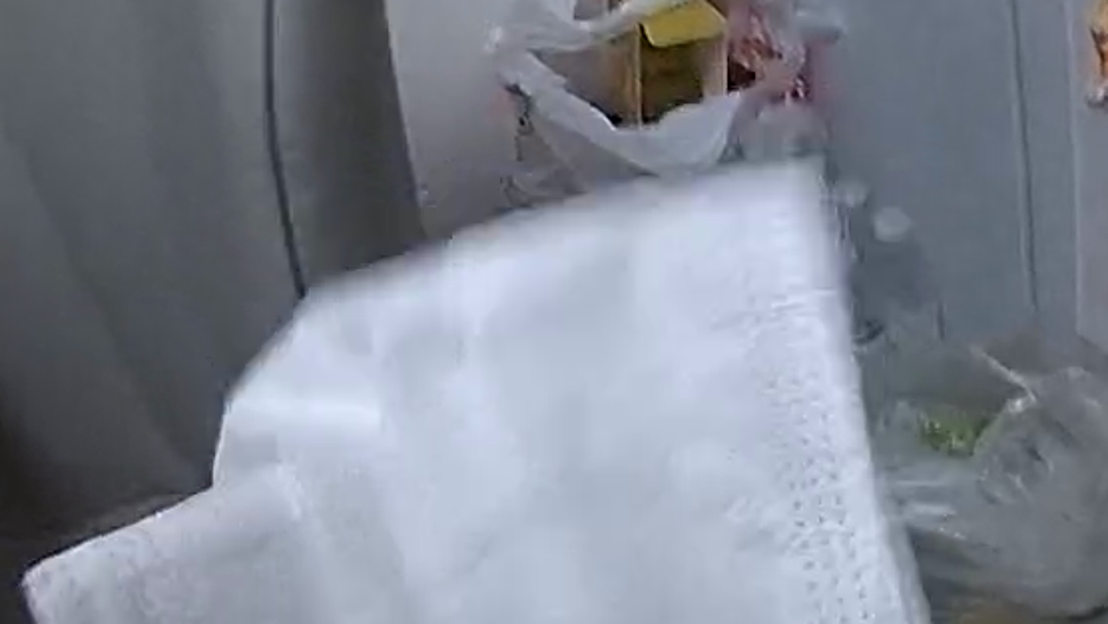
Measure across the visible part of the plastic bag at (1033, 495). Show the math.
Actual size ≈ 22.3 cm
Endpoints: (971, 344), (1084, 617)
Size in the image = √((1084 - 971)² + (617 - 344)²) = 295 px
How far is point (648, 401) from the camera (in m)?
0.125
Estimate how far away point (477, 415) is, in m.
0.125
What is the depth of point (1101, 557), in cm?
86.5
